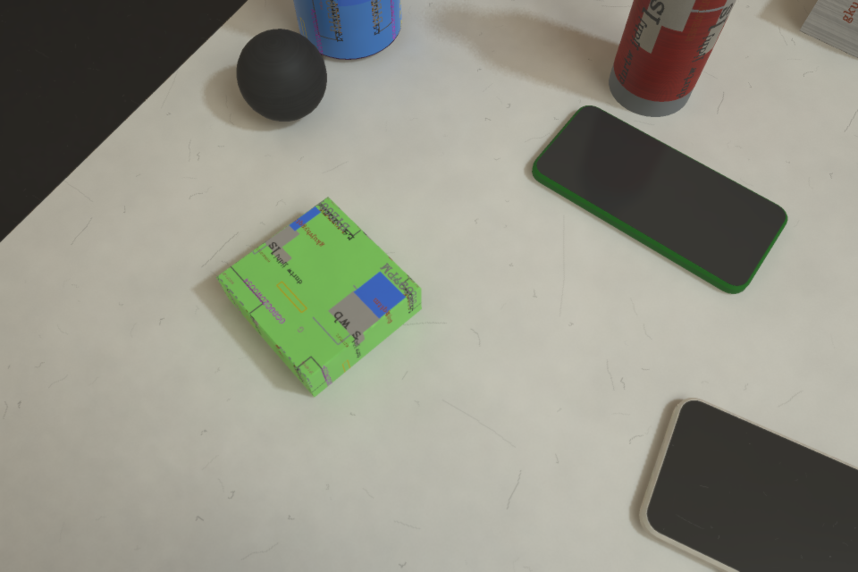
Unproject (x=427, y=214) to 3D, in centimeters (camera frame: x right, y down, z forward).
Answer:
(-0.1, -4.4, 42.9)

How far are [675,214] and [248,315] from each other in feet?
0.842

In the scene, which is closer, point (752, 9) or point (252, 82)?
point (252, 82)

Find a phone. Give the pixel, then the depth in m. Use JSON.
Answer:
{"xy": [661, 197], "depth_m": 0.424}

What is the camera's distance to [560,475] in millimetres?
356

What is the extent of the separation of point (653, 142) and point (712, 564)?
25.2cm

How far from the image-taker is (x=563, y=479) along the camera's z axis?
0.356 m

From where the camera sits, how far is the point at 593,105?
46.9 centimetres

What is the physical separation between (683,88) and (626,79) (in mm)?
36

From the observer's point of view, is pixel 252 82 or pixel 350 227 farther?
pixel 252 82

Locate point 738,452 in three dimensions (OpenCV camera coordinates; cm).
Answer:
(15.8, 8.5, 35.4)

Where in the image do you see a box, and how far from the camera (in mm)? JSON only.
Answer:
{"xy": [321, 294], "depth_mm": 372}

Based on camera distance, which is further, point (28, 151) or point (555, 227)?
point (28, 151)

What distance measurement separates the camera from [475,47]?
492mm

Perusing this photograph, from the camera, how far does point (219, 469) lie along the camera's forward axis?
1.175 feet

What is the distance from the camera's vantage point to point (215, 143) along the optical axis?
454 millimetres

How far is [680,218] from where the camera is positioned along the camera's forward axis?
0.418 meters

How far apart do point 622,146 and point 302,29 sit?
0.232 m

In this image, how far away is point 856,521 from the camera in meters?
0.338
